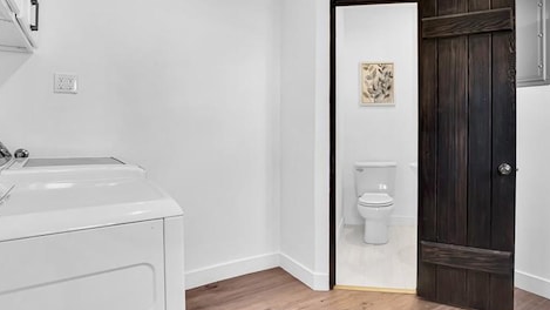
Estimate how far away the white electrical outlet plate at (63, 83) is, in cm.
228.7
